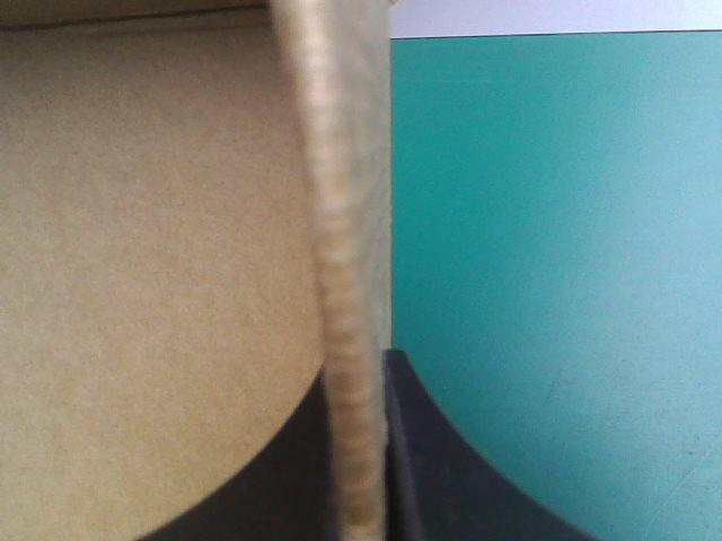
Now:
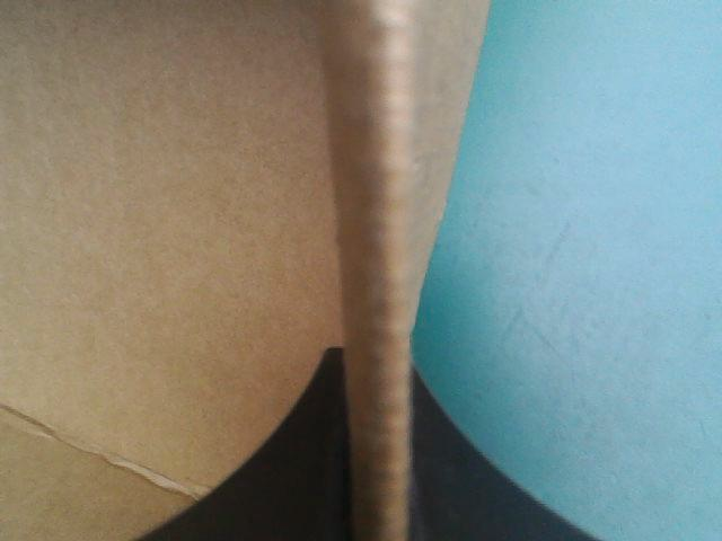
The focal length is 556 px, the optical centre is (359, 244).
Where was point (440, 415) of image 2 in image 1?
on the gripper
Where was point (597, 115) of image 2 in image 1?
[576, 287]
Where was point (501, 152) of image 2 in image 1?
[501, 320]
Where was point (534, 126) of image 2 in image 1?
[526, 298]
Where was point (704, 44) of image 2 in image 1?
[659, 225]
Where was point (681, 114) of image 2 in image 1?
[645, 282]
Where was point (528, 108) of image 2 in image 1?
[521, 284]
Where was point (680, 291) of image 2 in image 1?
[659, 436]
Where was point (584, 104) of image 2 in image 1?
[565, 278]
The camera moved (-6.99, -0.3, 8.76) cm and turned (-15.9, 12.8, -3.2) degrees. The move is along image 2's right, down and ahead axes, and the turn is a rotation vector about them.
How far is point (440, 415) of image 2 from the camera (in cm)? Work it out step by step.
Same point in image 1: it moves with the camera, so can't triangulate
Depth ≈ 9.0 cm
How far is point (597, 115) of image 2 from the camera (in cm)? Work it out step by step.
Same point in image 1: (576, 287)
Lens distortion: small
Without the rotation = (576, 287) rotated by (15.9, -12.8, 3.2) degrees = (445, 141)
Shift in x = 445 - 597 = -152 px
Pixels from centre = 445 - 359 = 86 px
Depth = (focal length × move right - pixels from centre × move ahead) / shift = (556 × (-6.99) - 86 × 8.76) / (-152) = (-3886.44 - 753.36) / (-152) = -4639.8 / (-152) = 30.5 cm
